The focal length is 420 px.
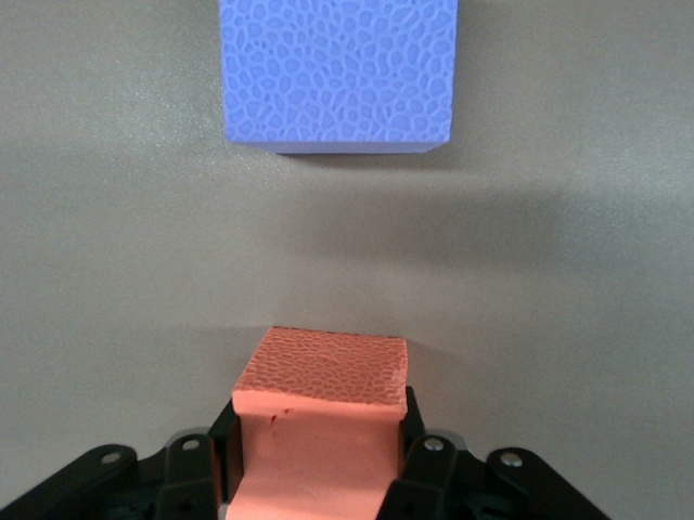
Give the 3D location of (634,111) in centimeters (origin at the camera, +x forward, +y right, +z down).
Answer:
(16.0, 10.9, -5.9)

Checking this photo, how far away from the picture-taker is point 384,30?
0.106 meters

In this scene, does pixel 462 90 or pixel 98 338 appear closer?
pixel 462 90

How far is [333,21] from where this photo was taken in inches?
4.15

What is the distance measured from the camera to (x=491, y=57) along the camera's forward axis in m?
0.158

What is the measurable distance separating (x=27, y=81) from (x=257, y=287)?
121 millimetres

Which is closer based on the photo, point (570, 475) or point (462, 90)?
point (462, 90)

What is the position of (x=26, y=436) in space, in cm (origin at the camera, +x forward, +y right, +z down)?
(19.9, -15.4, 8.2)

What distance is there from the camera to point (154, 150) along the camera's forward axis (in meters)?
0.169

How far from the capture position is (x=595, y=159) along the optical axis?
0.539 feet

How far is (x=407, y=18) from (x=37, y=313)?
0.193 meters

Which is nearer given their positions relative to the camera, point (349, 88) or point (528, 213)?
point (349, 88)

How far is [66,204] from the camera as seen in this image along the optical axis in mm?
175

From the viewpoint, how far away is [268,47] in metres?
0.107

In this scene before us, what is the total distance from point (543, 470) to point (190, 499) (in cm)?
8.2

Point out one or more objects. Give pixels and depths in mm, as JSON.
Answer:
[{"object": "purple-blue cube", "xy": [336, 74], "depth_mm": 108}, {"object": "orange block", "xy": [321, 417], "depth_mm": 126}]

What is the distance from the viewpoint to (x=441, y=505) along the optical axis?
0.087 meters

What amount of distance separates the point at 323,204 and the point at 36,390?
0.525ft
